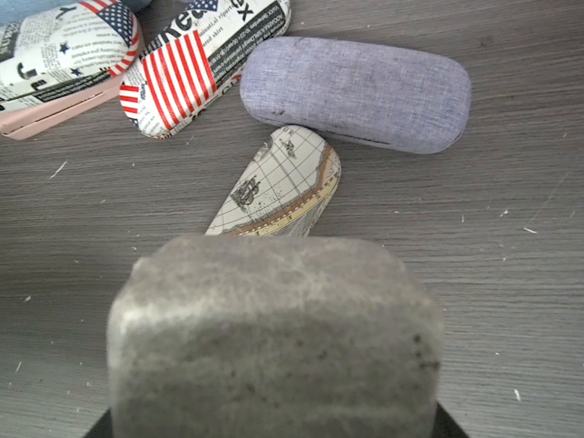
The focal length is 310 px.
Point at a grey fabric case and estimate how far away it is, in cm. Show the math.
Pixel: (384, 96)
Opposite edges: (243, 69), (468, 112)
Size in pixels = sqrt((468 - 243)^2 + (112 - 69)^2) = 229 px
Physical size: about 15.4 cm
Distance = focal length * physical size / size in pixels = 310 * 15.4 / 229 = 20.8 cm
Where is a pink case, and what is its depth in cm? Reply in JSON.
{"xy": [18, 124], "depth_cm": 28.8}
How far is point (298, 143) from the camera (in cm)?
21.7
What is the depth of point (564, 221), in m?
0.204
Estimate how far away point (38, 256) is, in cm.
30.0
